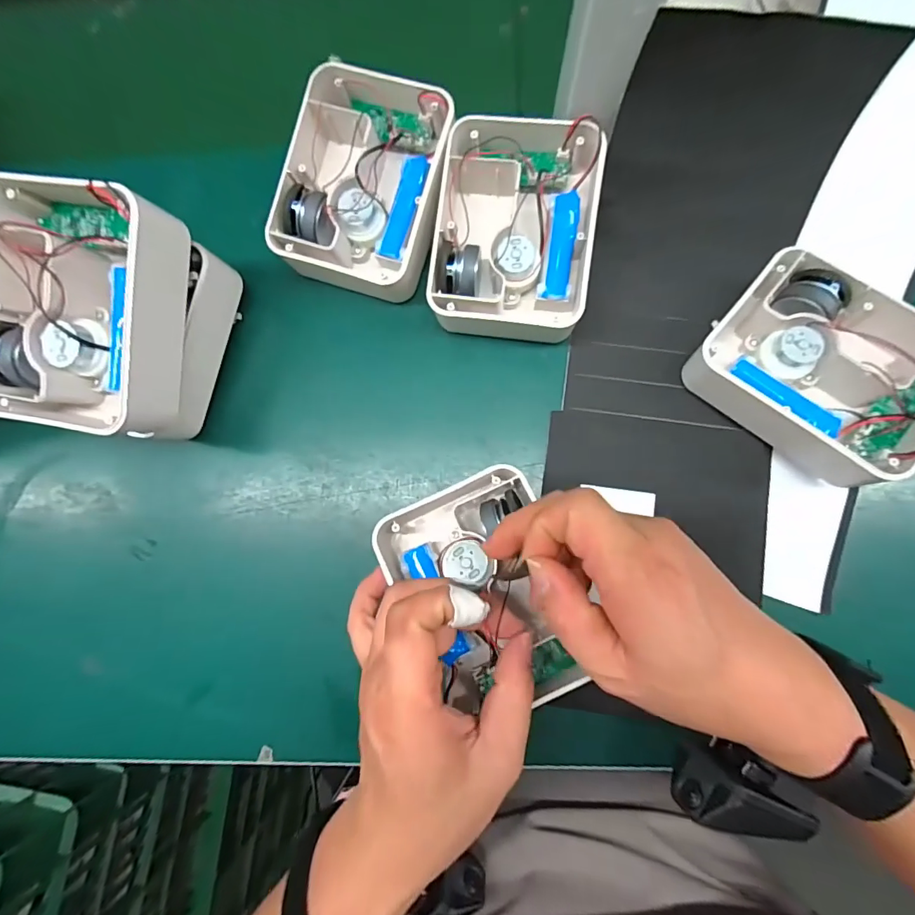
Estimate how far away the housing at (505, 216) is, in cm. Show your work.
Edges: (530, 118), (499, 339)
Physical size ≈ 14.9 cm
Apparent size = √((530 - 499)² + (339 - 118)²) = 223 px
Focal length ≈ 450 px
Depth = focal length × physical size / apparent size = 450 × 14.9 / 223 = 30.1 cm
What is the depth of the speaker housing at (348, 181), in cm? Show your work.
Edges: (394, 75), (333, 285)
Physical size ≈ 15.2 cm
Apparent size = √((394 - 333)² + (285 - 75)²) = 219 px
Depth = focal length × physical size / apparent size = 450 × 15.2 / 219 = 31.2 cm
